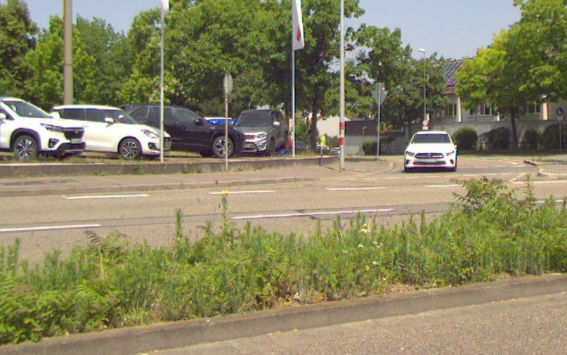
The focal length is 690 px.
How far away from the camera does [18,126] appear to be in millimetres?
17302

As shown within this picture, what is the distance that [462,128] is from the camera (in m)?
64.9

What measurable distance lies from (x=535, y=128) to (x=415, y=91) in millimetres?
15979

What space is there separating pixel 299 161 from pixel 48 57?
2424 cm

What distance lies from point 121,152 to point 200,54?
71.2 ft

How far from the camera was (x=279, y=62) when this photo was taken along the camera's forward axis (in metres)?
30.4

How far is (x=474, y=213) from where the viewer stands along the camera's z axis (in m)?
7.29

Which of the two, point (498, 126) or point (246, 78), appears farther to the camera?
point (498, 126)

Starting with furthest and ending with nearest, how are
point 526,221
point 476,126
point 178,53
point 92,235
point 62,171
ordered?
point 476,126 → point 178,53 → point 62,171 → point 92,235 → point 526,221

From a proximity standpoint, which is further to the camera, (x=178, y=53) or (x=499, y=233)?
(x=178, y=53)

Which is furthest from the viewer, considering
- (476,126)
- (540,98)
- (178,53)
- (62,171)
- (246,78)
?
(476,126)

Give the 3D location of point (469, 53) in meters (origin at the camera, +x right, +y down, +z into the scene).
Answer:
(15.90, -10.14, 57.76)

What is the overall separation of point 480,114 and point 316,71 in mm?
40031

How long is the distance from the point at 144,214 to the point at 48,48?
34620mm

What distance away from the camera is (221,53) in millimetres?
40896

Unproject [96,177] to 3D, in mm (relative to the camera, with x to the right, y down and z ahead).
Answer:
(-3998, -26, 15107)

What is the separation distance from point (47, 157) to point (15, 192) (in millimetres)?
4153

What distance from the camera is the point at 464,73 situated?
187 feet

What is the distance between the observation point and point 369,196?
43.2 ft

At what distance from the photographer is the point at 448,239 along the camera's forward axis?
7.14 metres

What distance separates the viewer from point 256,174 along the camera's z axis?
17605 millimetres

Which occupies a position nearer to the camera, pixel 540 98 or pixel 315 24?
pixel 315 24

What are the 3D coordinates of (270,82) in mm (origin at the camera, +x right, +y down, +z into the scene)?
(-607, -4241, 31932)
